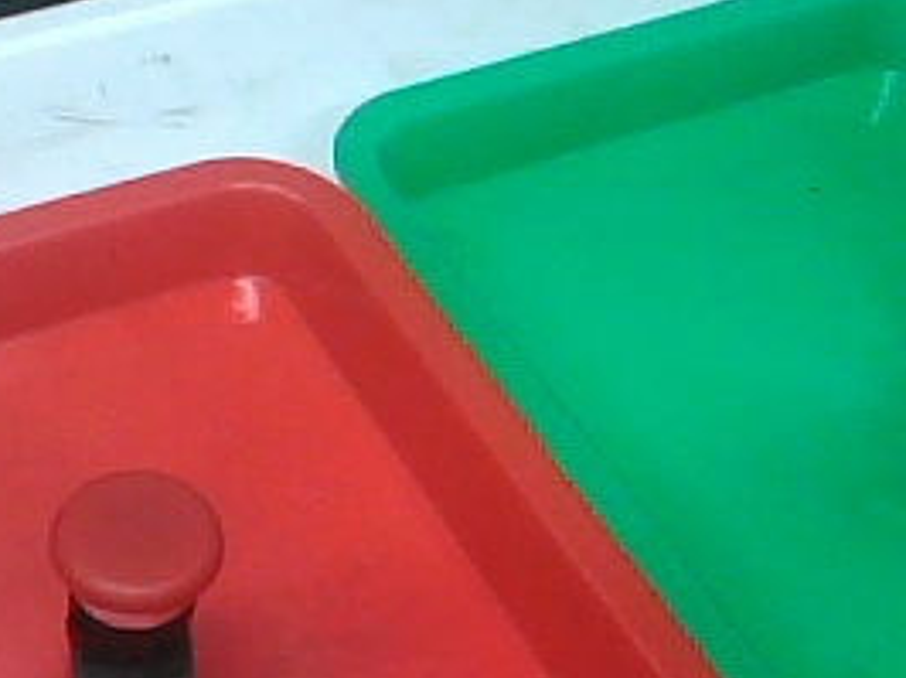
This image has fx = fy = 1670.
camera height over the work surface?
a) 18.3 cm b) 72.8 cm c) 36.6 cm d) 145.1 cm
c
